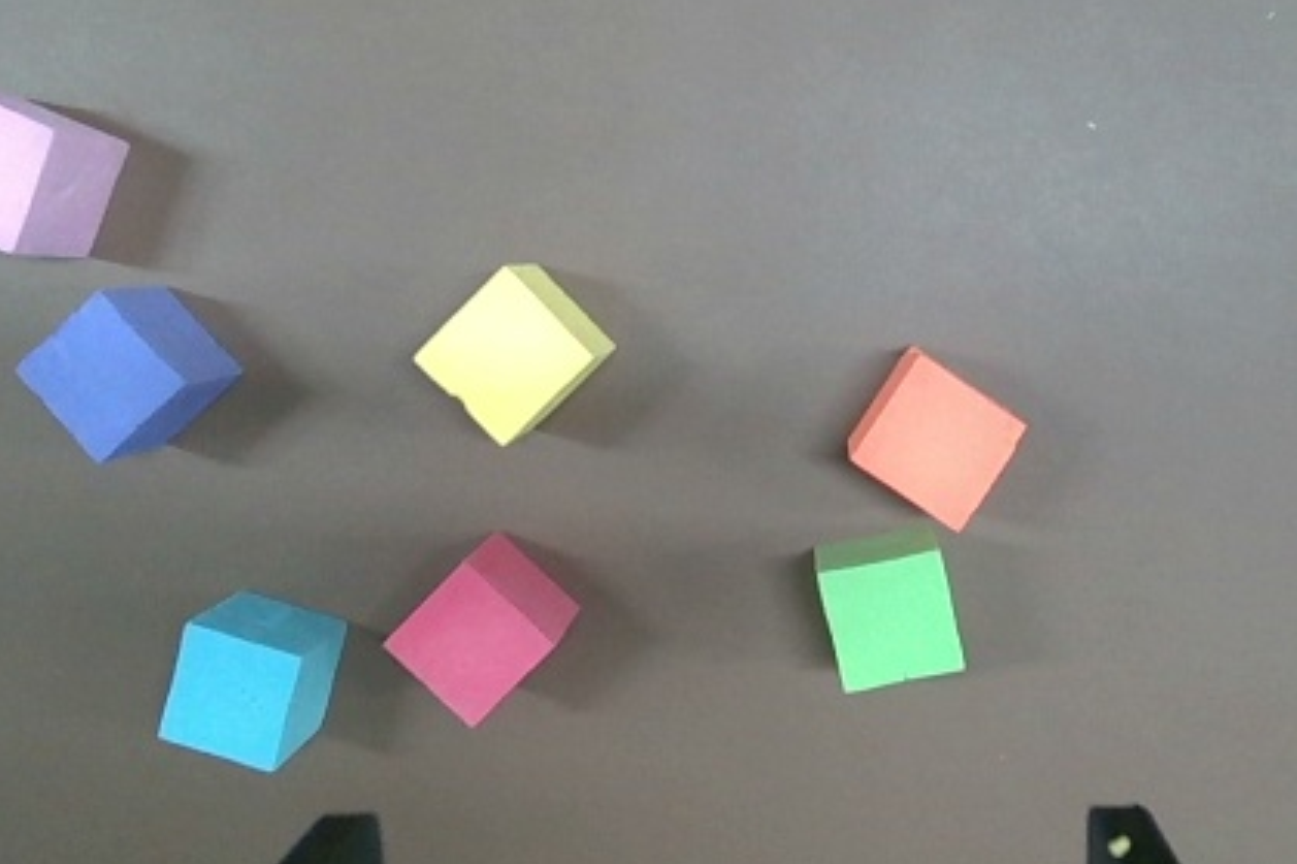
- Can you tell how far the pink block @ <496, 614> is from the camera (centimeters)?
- Around 56 cm.
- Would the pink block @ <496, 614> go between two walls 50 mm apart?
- no
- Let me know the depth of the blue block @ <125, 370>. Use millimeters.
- That's 553 mm.
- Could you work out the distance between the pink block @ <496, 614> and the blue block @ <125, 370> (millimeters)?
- 206 mm or so.
